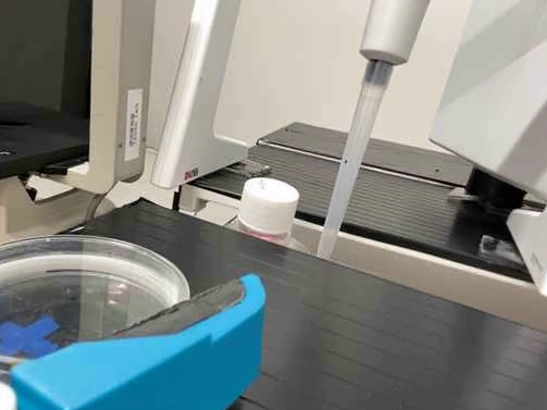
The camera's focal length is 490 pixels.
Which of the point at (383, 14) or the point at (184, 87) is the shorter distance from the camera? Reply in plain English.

For the point at (383, 14) versus the point at (184, 87), closer to the camera is the point at (383, 14).

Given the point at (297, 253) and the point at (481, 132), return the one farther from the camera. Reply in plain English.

Between the point at (481, 132) and the point at (297, 253), the one that lies farther from the camera is the point at (481, 132).

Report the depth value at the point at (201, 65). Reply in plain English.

The distance between the lens and the point at (201, 65) is 35.0 cm.

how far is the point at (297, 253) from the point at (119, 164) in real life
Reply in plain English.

Taking depth into account, the point at (119, 164) and the point at (297, 253) are 13.5 cm apart.

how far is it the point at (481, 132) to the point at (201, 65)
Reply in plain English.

Taking depth into account, the point at (481, 132) and the point at (201, 65) are 25.3 cm apart.

